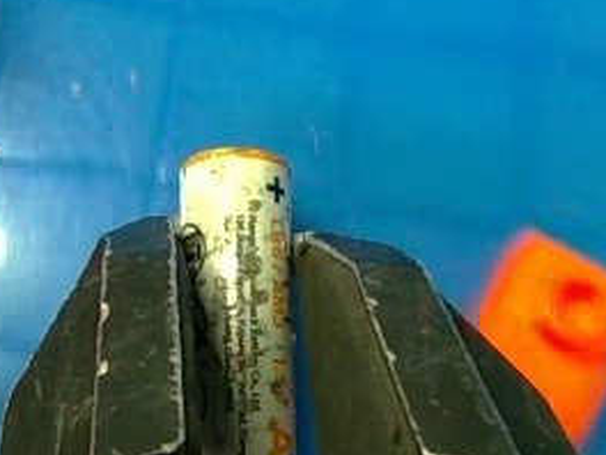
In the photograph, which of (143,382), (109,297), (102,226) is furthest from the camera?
(102,226)

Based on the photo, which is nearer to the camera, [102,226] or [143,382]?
[143,382]

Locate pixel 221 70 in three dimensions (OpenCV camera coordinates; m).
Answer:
(-0.011, -0.022, 0.126)

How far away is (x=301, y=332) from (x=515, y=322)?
0.094ft

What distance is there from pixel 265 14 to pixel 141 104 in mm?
23

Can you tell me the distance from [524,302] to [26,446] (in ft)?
0.21

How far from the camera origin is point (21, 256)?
4.42 inches

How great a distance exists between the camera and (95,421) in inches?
2.61

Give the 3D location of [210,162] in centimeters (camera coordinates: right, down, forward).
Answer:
(-1.2, -0.8, 11.4)

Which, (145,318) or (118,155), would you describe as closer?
(145,318)

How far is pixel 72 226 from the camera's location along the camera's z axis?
0.11 metres

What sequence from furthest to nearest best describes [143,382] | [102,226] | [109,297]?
[102,226] > [109,297] > [143,382]

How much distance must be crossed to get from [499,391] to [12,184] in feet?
0.22

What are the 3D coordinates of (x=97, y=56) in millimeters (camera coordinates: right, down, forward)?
(-28, -24, 123)

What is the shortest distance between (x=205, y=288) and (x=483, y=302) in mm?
36

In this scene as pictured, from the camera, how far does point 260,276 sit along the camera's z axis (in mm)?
111

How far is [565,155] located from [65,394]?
85 millimetres

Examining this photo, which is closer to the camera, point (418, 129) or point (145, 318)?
point (145, 318)

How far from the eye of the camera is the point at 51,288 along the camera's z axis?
0.366ft

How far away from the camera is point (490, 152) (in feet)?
0.42

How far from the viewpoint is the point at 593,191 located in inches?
5.13

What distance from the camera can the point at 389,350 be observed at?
0.267 ft

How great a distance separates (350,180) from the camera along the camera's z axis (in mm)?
124
